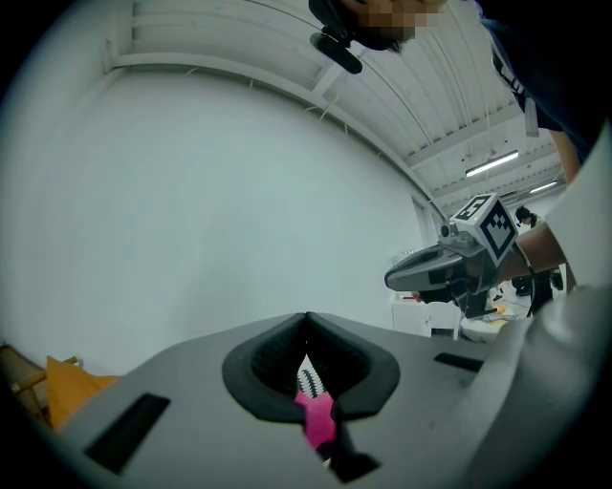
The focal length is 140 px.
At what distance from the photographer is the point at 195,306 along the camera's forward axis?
1.559 feet

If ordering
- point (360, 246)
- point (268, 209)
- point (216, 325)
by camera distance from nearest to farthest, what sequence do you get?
point (216, 325) → point (268, 209) → point (360, 246)

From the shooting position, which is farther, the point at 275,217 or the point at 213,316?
the point at 275,217

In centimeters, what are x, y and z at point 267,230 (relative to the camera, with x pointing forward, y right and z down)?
(71.3, -19.6, -6.3)

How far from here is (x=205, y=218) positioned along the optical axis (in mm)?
557

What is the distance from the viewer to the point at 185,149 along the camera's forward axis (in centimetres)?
52.1

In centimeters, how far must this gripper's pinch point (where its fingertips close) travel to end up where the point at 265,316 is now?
61.8

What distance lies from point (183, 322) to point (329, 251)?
83.6cm

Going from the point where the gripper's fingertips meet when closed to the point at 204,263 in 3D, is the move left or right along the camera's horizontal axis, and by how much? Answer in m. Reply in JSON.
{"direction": "left", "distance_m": 0.434}

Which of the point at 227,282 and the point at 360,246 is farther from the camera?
the point at 360,246

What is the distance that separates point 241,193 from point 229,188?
0.06 metres

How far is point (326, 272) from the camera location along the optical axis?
33.69 inches

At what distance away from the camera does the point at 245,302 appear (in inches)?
23.15

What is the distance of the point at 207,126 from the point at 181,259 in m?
0.74

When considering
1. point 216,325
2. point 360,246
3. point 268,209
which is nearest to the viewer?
point 216,325

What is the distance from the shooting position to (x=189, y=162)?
533 millimetres

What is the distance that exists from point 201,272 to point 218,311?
0.18 meters

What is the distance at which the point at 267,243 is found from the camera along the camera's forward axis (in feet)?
2.30

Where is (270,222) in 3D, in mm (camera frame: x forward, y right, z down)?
(730, -186, -109)

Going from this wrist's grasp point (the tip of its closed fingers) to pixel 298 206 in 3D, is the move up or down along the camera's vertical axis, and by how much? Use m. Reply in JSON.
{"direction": "up", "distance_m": 0.270}

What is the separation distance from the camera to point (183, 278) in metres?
0.47

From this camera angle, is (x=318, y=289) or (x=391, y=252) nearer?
(x=318, y=289)

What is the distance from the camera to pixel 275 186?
785 mm

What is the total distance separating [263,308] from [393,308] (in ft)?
3.93

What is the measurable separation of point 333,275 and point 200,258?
71.7 cm

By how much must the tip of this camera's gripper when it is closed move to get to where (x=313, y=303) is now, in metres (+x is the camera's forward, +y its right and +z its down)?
(0.652, 0.030, 0.280)

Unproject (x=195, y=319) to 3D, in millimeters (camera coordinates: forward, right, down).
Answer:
(460, -447, 310)
